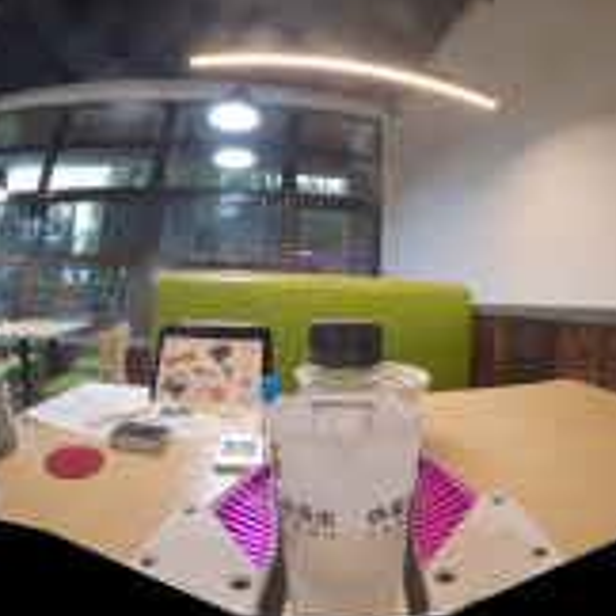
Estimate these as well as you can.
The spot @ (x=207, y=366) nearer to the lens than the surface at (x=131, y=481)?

no

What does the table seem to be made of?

The table seems to be made of light wood.

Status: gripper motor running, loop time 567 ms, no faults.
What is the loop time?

567 ms.

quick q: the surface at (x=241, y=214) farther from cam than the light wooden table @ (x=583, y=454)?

yes

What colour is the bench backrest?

Lime green.

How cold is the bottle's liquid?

I can't tell its temperature from a photo.

